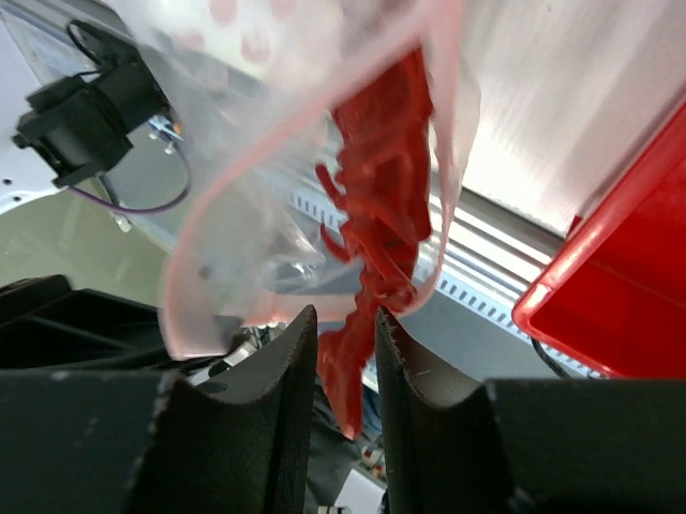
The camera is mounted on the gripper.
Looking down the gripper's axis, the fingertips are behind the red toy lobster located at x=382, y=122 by 0.05 m.
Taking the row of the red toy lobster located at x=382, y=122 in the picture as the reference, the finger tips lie below it.
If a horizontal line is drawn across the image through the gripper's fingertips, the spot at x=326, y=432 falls below it.
